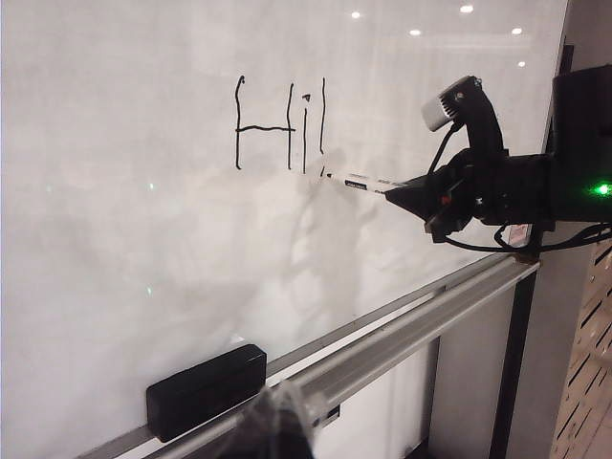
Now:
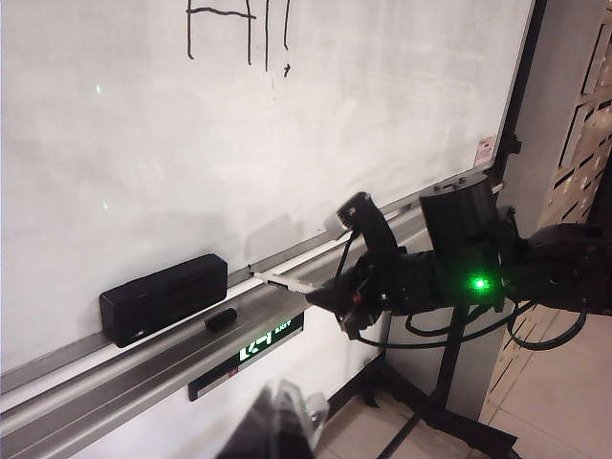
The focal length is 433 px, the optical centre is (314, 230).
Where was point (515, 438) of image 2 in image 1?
out of view
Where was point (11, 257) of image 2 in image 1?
[72, 355]
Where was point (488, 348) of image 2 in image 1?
[541, 438]
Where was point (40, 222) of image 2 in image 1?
[100, 321]
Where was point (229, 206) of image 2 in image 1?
[269, 296]
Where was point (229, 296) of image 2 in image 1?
[266, 387]
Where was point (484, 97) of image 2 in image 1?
hidden
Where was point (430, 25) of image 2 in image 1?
hidden
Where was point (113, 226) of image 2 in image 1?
[163, 321]
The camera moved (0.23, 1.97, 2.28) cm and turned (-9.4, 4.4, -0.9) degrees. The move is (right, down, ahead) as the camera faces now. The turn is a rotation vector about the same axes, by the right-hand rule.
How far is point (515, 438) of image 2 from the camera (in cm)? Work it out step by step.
Same point in image 1: out of view, so can't triangulate
Estimated depth ~ 140.5 cm
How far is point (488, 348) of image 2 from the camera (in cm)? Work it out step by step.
Same point in image 1: (541, 438)
Lens distortion: small
Corrected for the turn = (541, 438) rotated by (9.4, -4.4, 0.9) degrees = (486, 354)
Disparity in y = 354 - 348 = 6 px, too small to triangulate
Estimated depth ~ 138.5 cm
